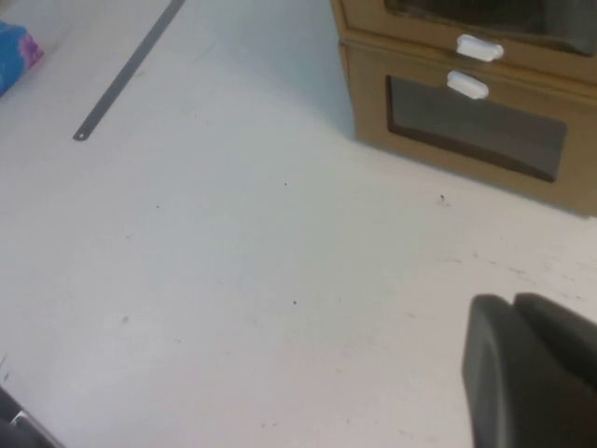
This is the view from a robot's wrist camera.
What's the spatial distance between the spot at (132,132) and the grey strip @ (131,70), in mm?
149 millimetres
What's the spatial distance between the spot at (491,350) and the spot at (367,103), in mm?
536 millimetres
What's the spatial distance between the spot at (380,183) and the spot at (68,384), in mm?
409 millimetres
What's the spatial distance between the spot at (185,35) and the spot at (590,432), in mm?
960 millimetres
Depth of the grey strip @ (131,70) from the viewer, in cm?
92.2 centimetres
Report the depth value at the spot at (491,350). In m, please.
0.097 metres
